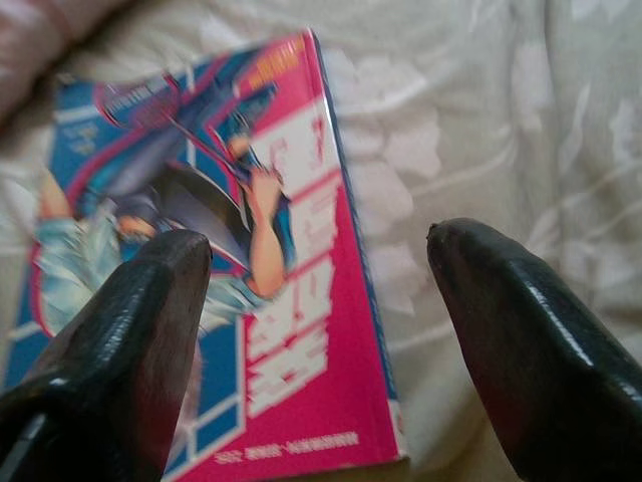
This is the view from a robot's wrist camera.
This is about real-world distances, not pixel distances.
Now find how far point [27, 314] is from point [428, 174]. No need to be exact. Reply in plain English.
About 186 mm.

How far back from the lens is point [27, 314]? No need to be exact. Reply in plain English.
The depth is 174 mm.

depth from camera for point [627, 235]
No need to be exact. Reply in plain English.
It's about 150 mm away.

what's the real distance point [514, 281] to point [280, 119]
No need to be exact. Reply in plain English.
That's roughly 159 mm.

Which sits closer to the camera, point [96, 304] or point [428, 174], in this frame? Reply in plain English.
Point [96, 304] is nearer the lens.

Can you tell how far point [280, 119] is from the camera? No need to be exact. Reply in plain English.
Depth: 202 mm.

